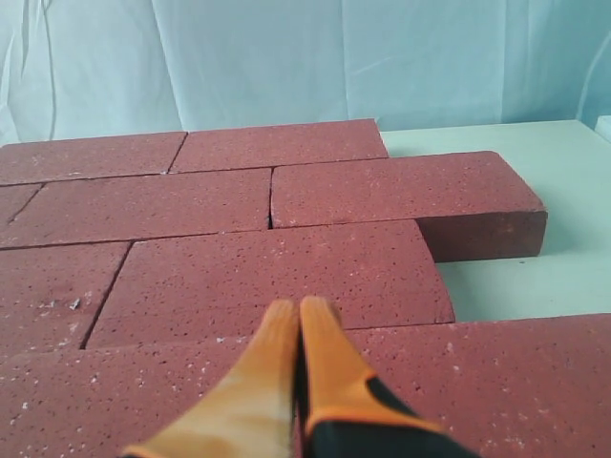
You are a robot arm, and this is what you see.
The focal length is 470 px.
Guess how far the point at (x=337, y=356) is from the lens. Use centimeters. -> 8.8 cm from the camera.
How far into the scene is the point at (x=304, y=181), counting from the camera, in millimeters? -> Somewhere near 463 mm.
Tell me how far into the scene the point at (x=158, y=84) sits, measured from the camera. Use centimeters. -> The depth is 67.9 cm.
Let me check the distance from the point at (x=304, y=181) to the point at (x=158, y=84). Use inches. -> Estimated: 13.3 in.
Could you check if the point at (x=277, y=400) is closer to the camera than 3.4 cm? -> no
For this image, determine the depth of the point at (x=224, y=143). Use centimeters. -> I'd estimate 55.8 cm.
